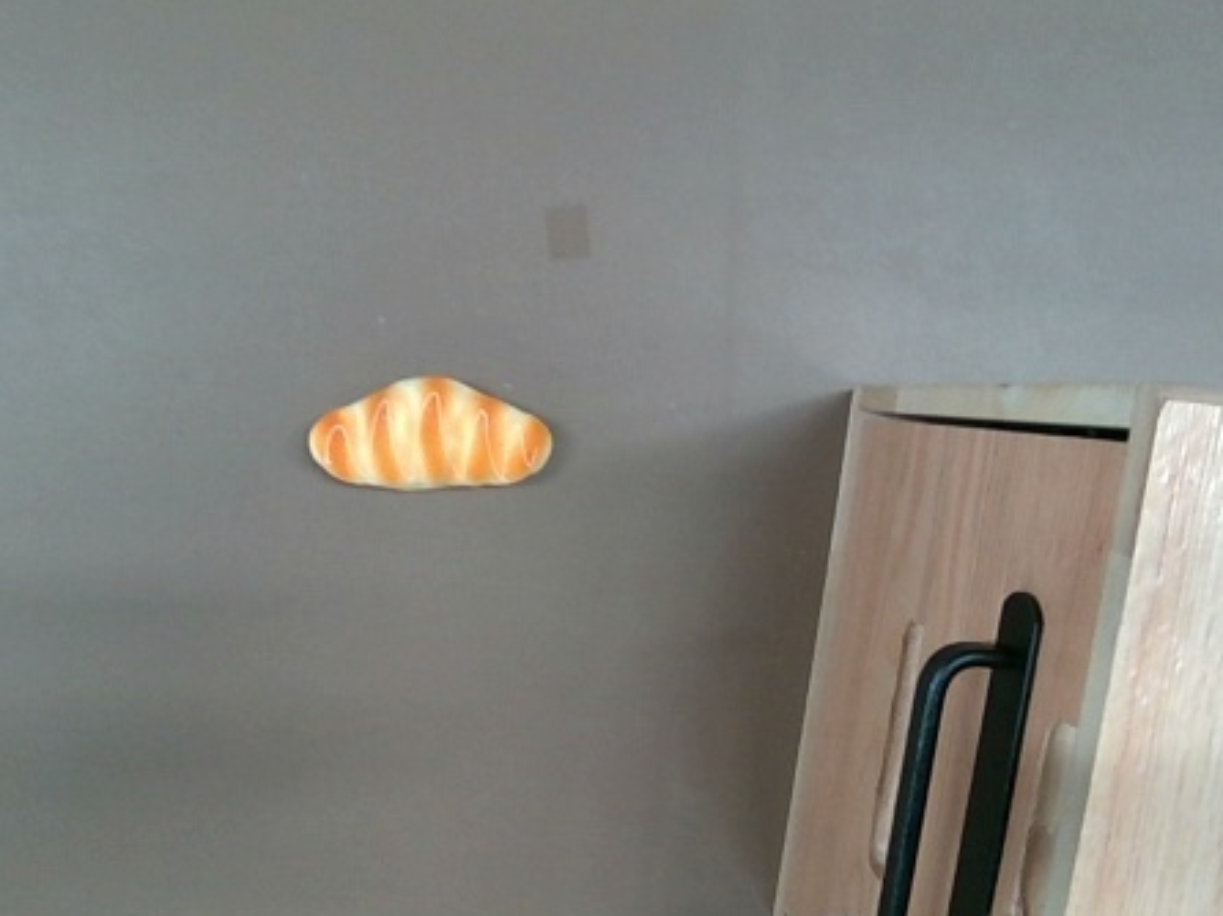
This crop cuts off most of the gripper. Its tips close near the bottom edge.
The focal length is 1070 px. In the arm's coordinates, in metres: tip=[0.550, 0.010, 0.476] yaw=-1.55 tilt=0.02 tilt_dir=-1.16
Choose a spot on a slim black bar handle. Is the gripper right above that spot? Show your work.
Slim black bar handle: at (991, 782)
Where the gripper would land: (535, 512)
Gap right in the picture ≈ 0.168 m
Gap up in the picture ≈ -0.068 m
Picture right, in the arm's axes = (cos(yaw), sin(yaw)) = (cos(-1.55), sin(-1.55)) = (0.021, -1.000)
Picture up, in the arm's axes = (-sin(yaw), cos(yaw)) = (1.000, 0.021)
Move = gap right × picture right + gap up × picture up = 0.168 × (0.021, -1.000) + (-0.068) × (1.000, 0.021) = (-0.064, -0.169) m
New position = tip + move = (0.550, 0.010) + (-0.064, -0.169) = (0.486, -0.159) m
Distance to move = √((-0.064)² + (-0.169)²) = 0.181 m
Lined up (within 0.02 m)? 0.181 ≥ 0.02, so no
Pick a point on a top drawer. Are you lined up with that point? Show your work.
Top drawer: at (933, 703)
Where the gripper would land: (535, 512)
Gap right in the picture ≈ 0.146 m
Gap up in the picture ≈ -0.038 m
Picture right, in the arm's axes = (cos(yaw), sin(yaw)) = (cos(-1.55), sin(-1.55)) = (0.021, -1.000)
Picture up, in the arm's axes = (-sin(yaw), cos(yaw)) = (1.000, 0.021)
Move = gap right × picture right + gap up × picture up = 0.146 × (0.021, -1.000) + (-0.038) × (1.000, 0.021) = (-0.035, -0.147) m
New position = tip + move = (0.550, 0.010) + (-0.035, -0.147) = (0.515, -0.137) m
Distance to move = √((-0.035)² + (-0.147)²) = 0.151 m
Lined up (within 0.02 m)? 0.151 ≥ 0.02, so no
